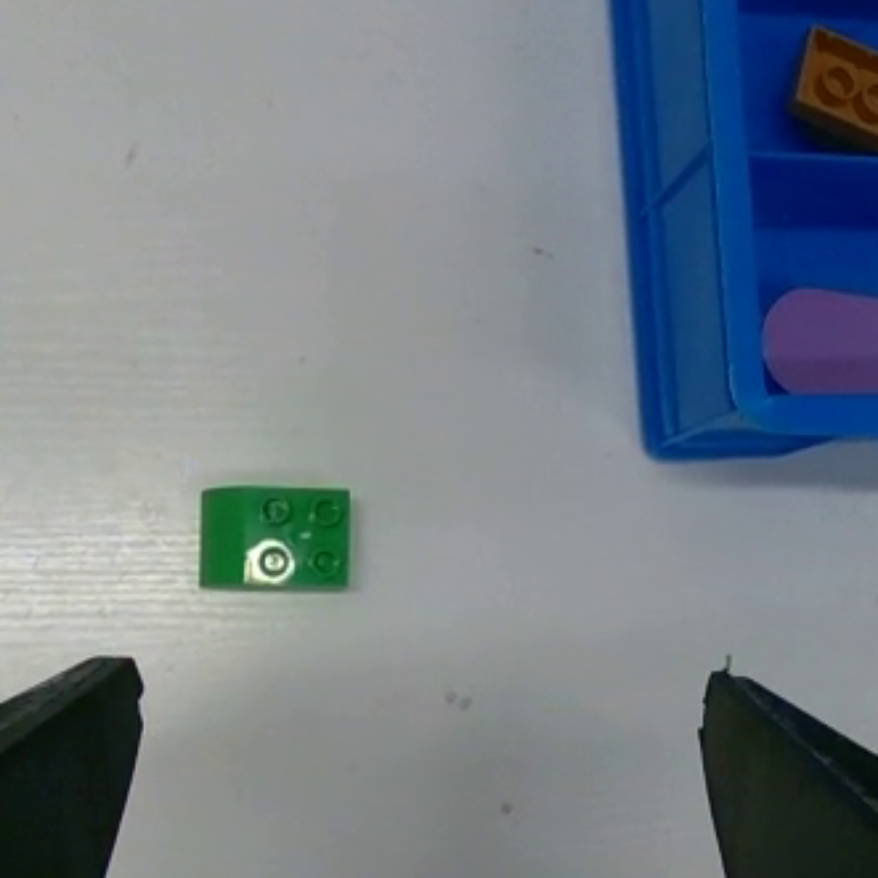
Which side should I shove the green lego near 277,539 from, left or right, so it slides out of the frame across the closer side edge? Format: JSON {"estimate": "right"}
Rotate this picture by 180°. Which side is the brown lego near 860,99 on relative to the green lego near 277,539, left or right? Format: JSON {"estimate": "left"}
